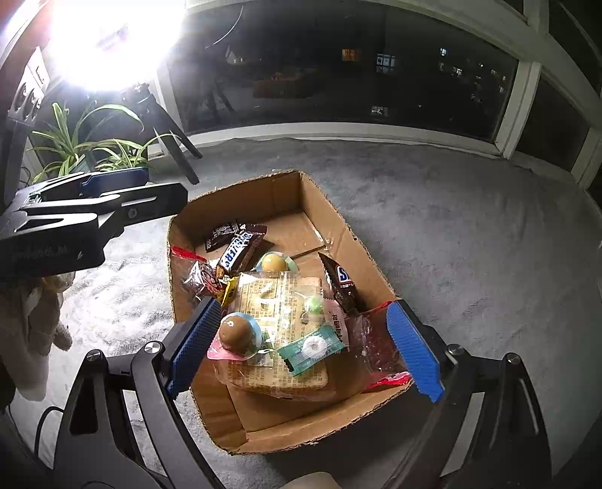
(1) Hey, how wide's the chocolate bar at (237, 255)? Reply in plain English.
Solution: It's about 2.9 cm across.
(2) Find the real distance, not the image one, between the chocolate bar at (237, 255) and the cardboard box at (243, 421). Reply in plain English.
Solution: Close to 17.0 cm.
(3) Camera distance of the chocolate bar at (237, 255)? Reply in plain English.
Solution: It's about 24.2 cm away.
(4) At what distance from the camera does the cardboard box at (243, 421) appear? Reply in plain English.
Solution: The cardboard box at (243, 421) sits about 15.4 cm away.
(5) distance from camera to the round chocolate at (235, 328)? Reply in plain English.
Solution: The depth is 16.2 cm.
